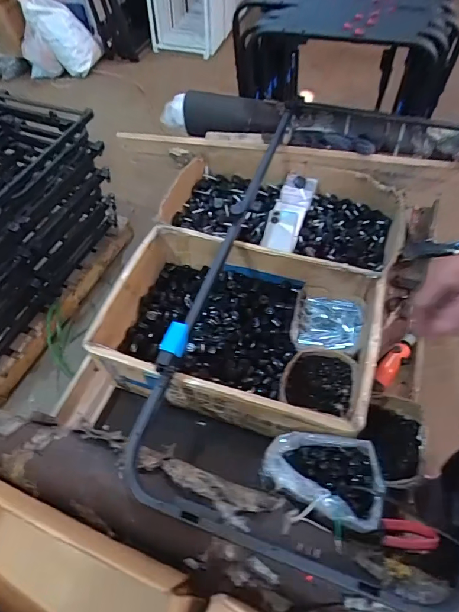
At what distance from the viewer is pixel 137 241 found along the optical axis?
7.251 feet

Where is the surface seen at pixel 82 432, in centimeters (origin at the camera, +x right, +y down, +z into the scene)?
(-24.2, 20.8, 64.2)

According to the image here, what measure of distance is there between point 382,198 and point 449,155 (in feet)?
0.64

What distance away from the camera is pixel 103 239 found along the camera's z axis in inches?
77.61

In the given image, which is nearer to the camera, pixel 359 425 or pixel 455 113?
pixel 359 425

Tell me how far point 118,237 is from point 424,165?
60.20 inches

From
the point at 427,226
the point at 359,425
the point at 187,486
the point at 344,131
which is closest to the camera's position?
the point at 187,486

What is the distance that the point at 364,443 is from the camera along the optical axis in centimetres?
62.1

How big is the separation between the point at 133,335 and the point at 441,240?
850 millimetres

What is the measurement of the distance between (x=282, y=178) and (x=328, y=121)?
7.19 inches

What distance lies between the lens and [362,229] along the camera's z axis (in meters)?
1.02

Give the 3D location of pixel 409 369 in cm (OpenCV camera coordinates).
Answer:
(40.4, 14.1, 87.4)

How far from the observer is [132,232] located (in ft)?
7.01

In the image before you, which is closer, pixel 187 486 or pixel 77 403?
pixel 187 486

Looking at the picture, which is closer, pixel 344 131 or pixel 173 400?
pixel 173 400

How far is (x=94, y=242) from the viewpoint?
1928 millimetres

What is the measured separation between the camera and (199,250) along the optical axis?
930mm

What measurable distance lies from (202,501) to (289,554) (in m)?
0.13

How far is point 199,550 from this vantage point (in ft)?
1.76

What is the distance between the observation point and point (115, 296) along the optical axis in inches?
30.86

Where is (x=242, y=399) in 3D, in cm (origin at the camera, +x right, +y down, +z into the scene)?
(2.2, 15.9, 65.9)

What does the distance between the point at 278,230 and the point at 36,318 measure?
1.23 meters

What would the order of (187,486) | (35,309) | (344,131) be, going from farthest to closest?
(35,309) > (344,131) > (187,486)
